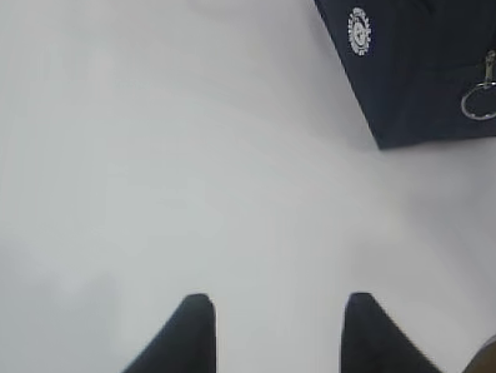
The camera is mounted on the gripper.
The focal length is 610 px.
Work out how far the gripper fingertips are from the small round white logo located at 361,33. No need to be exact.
The gap is 13 inches.

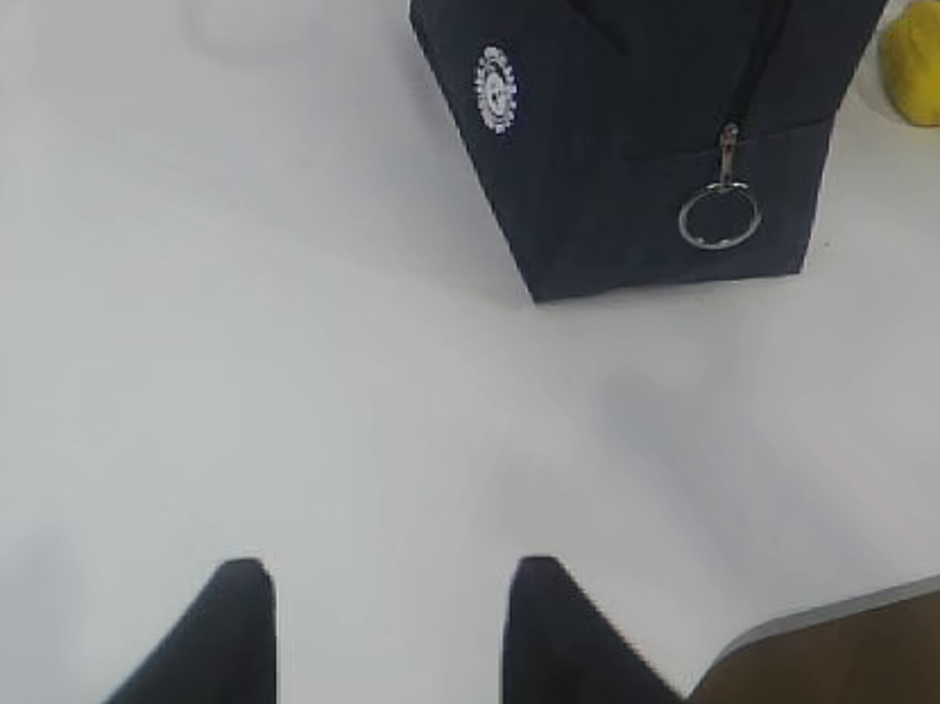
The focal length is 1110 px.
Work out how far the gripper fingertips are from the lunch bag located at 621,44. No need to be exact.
The gap is 11 inches.

